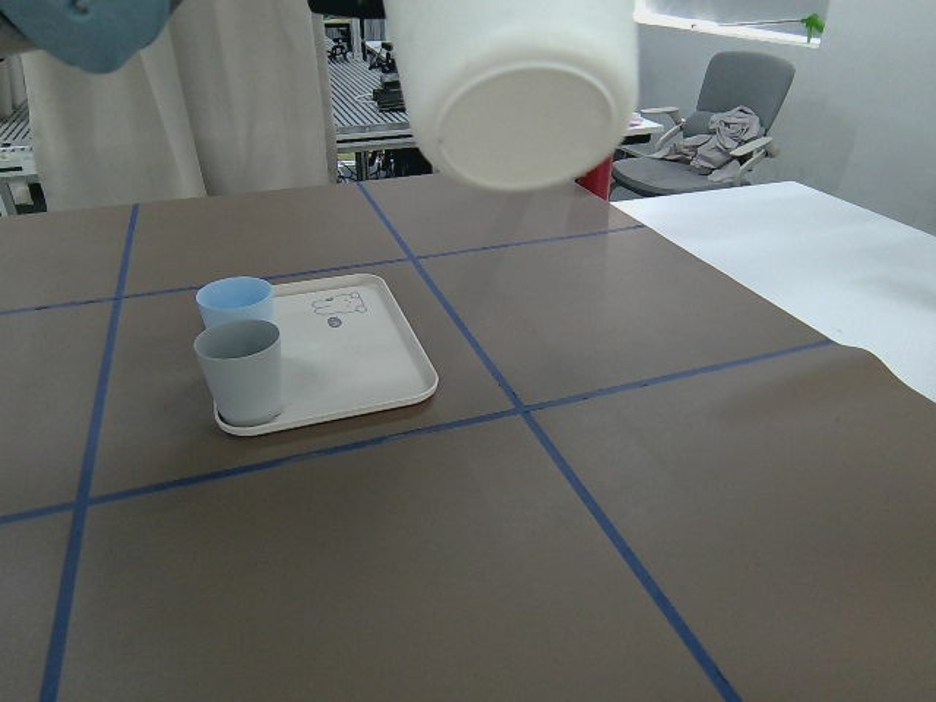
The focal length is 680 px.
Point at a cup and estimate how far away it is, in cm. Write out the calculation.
Location: (239, 351)
Edge pixels: (234, 322), (249, 425)
Apparent size = √((249 − 234)² + (425 − 322)²) = 104 px
True size ≈ 10.0 cm
Distance = focal length × true size ÷ apparent size = 680 × 10.0 ÷ 104 = 65.4 cm
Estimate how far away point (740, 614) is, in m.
0.468
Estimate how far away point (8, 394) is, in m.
0.695
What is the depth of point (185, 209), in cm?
117.9
